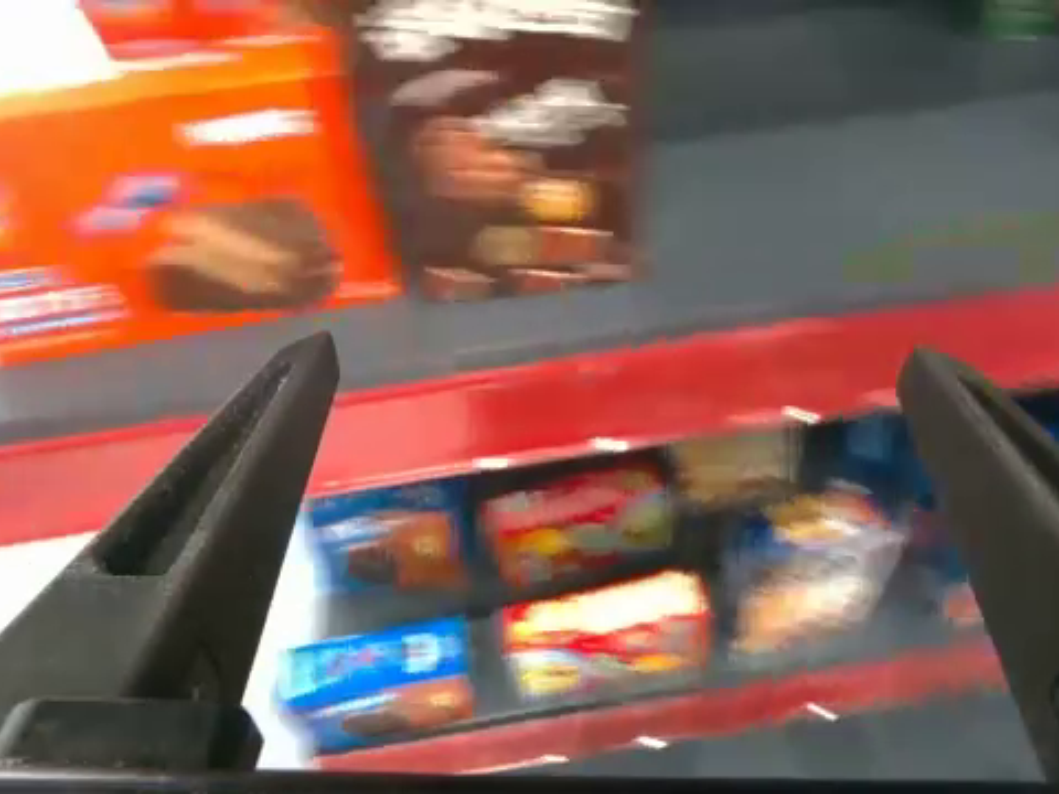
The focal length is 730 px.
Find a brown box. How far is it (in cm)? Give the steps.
Position in the image: (495, 144)
Opposite edges: (367, 149), (636, 149)
Size in pixels = 636 - 367 = 269 px
True size ≈ 8.8 cm
Distance = focal length × true size / size in pixels = 730 × 8.8 / 269 = 23.9 cm
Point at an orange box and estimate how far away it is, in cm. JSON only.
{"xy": [118, 188], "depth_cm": 23.9}
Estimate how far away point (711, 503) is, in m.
0.64
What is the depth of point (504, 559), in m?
0.61
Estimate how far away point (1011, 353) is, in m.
0.29
